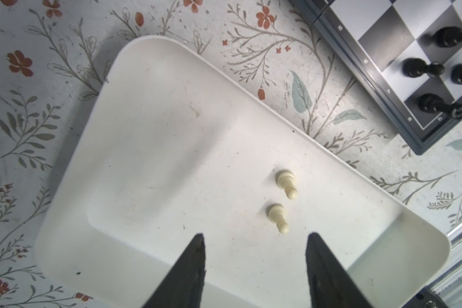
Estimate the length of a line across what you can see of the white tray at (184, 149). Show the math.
Physical size ≈ 27.3 cm
Opposite edges: (78, 143), (411, 296)
Apparent size = √((411 - 78)² + (296 - 143)²) = 366 px
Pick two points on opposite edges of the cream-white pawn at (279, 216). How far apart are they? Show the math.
Physical size ≈ 2.3 cm
Opposite edges: (271, 206), (288, 228)
Apparent size = √((288 - 271)² + (228 - 206)²) = 28 px
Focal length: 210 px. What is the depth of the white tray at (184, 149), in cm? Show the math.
Distance = focal length · physical size / apparent size = 210 · 27.3 / 366 = 15.7 cm
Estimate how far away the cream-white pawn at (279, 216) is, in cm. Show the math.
Distance = focal length · physical size / apparent size = 210 · 2.3 / 28 = 17.2 cm
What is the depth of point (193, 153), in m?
0.172
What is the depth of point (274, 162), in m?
0.178
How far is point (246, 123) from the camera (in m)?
0.168
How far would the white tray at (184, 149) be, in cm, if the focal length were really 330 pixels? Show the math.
Distance = focal length · physical size / apparent size = 330 · 27.3 / 366 = 24.6 cm
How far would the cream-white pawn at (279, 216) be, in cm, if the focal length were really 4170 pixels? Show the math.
Distance = focal length · physical size / apparent size = 4170 · 2.3 / 28 = 342.5 cm
